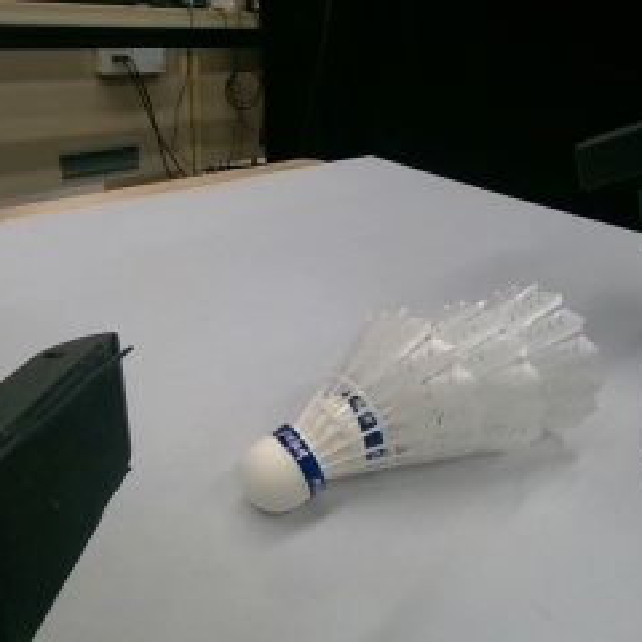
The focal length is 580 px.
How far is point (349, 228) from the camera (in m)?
0.456
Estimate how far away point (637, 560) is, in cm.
19.0
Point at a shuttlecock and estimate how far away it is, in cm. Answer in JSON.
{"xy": [461, 383], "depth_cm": 19.8}
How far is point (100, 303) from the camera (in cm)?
32.7
